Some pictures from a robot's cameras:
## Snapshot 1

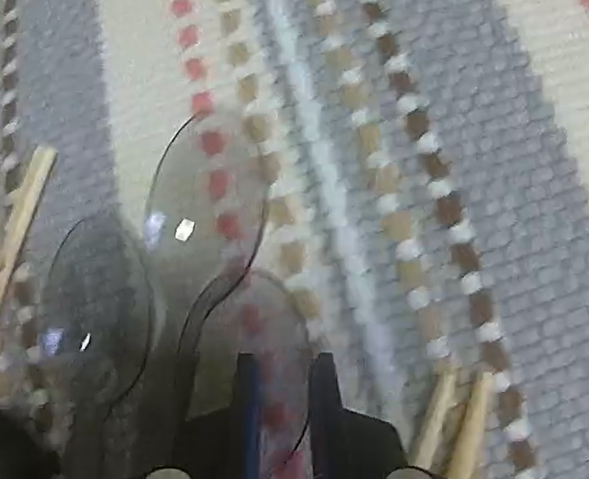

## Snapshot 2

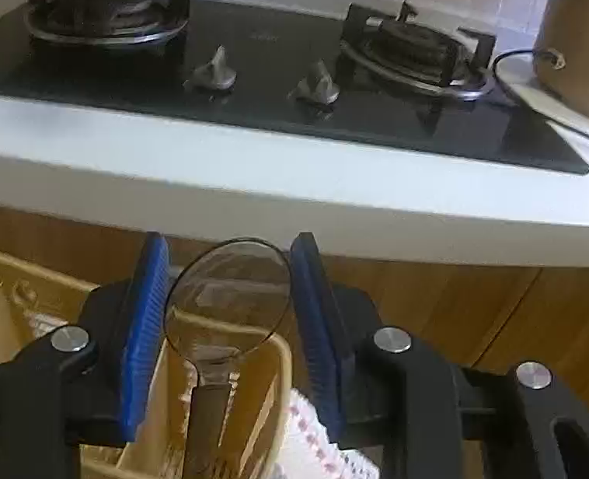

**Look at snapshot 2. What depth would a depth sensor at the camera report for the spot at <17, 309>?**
Looks like 20.1 cm.

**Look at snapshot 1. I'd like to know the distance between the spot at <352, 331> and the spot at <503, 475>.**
Close to 5.3 cm.

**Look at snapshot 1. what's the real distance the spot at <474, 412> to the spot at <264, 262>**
They're about 6.6 cm apart.

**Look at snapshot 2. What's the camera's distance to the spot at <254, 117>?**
It's about 39.9 cm away.

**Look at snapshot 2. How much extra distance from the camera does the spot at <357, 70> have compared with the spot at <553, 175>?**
Approximately 10.2 cm.

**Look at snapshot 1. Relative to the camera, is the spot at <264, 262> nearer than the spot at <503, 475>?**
No.

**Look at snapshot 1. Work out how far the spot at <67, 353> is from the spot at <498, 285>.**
~12.0 cm

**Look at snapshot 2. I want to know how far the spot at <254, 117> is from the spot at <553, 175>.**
About 30.6 cm.

